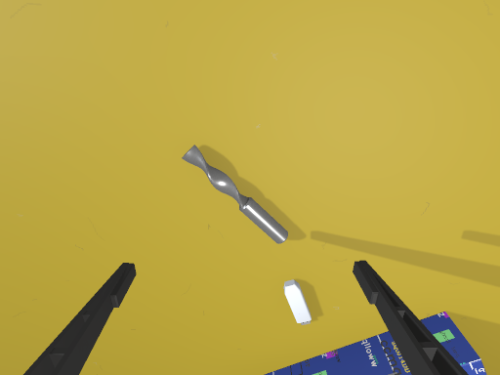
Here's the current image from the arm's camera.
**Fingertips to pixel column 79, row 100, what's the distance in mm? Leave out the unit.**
128

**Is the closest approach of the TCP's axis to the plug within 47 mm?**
No.

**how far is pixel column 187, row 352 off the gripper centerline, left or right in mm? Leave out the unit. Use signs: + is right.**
-54

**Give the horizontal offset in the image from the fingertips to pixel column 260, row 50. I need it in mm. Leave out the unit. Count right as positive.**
8

